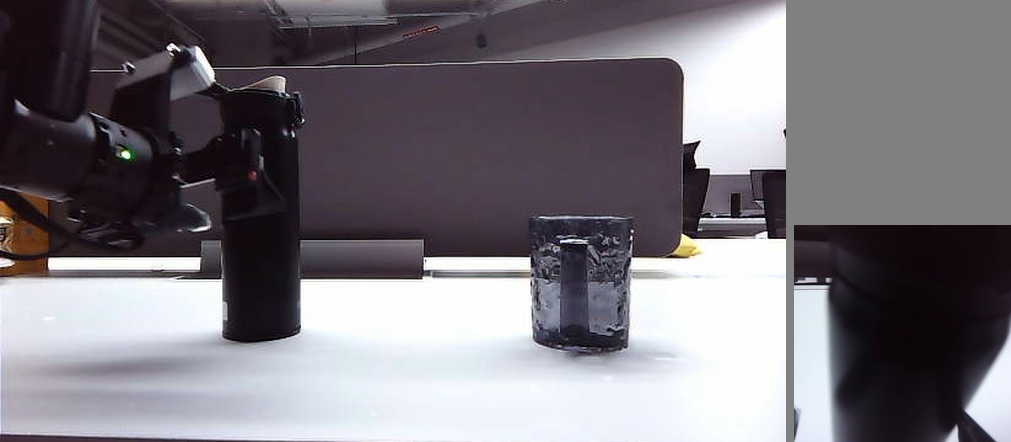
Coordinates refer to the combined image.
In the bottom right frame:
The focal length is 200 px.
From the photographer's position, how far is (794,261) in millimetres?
435

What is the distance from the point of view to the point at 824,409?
0.677 ft

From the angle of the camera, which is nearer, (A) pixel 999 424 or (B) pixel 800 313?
(A) pixel 999 424

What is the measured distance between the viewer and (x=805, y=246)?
1.404 feet

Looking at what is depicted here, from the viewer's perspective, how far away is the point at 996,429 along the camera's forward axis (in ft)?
0.74

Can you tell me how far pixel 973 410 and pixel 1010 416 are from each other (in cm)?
4.5

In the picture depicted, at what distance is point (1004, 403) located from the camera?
257 mm

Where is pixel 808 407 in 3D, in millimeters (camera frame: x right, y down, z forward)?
(-94, 75, 204)

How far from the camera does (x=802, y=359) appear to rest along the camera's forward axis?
0.25 m

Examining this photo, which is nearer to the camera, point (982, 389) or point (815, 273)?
point (982, 389)

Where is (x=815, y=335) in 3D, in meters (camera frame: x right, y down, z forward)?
(-0.125, 0.004, 0.289)

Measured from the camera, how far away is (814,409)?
0.20m

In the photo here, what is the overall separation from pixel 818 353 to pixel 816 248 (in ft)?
0.92

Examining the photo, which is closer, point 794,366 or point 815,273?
point 794,366

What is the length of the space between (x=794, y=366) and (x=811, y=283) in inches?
8.74

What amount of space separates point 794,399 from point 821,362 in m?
0.06

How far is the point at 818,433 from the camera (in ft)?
0.61

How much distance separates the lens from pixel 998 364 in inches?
12.36

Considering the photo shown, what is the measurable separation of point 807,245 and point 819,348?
0.27m

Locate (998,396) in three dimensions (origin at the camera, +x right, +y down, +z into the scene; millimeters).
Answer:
(120, 80, 263)

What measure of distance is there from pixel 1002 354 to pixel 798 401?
29.8 cm
